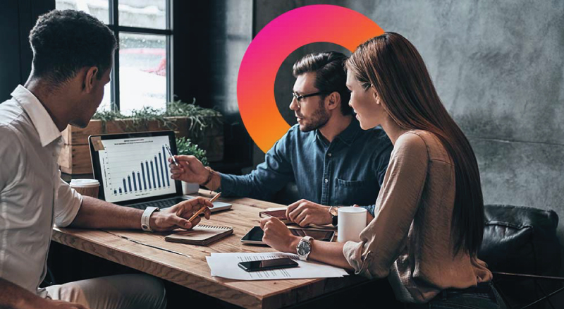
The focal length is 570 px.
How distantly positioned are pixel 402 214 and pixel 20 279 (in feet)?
3.63

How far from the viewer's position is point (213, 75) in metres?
3.96

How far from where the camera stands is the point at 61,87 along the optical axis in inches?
66.0

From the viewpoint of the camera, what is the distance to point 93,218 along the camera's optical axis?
2.11 meters

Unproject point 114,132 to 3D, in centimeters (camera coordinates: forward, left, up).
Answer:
(312, 92, 12)

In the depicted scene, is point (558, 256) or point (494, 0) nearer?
point (558, 256)

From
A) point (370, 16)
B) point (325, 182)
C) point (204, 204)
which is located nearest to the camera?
point (204, 204)

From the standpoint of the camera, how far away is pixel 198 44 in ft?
13.1

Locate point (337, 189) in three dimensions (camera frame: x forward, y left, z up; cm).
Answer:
(266, -26, -16)

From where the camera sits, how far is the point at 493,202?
123 inches

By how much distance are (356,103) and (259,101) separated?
132 centimetres

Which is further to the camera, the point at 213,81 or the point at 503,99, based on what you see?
the point at 213,81

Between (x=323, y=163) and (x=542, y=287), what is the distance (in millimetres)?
1095

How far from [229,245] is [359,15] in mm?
1529

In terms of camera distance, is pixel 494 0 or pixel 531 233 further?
pixel 494 0

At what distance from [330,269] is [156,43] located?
254 centimetres

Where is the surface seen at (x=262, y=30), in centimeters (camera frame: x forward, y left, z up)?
(305, 10, 67)

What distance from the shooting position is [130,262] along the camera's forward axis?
5.98 ft

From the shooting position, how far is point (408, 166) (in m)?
1.66

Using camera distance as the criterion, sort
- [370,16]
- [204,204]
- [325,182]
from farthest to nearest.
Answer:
[370,16]
[325,182]
[204,204]

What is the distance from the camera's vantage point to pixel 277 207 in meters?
2.56

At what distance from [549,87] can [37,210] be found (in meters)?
2.45

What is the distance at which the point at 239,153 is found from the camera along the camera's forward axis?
12.8ft
